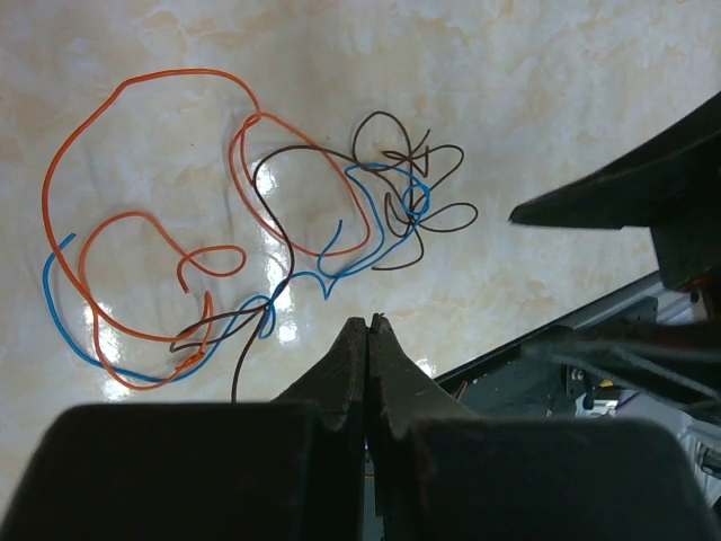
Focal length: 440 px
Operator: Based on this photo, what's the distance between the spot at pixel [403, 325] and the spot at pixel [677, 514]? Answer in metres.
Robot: 0.297
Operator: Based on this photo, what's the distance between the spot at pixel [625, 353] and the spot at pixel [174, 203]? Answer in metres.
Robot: 0.218
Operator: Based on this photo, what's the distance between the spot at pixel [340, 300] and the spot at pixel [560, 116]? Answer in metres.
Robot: 0.261
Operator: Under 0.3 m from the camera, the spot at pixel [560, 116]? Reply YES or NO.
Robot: NO
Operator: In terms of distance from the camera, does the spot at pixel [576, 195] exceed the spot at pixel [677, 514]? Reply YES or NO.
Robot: YES
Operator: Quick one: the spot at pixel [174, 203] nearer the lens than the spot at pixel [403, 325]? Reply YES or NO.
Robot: YES
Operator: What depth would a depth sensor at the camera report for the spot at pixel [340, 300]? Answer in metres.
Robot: 0.288
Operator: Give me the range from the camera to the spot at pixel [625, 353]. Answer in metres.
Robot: 0.182
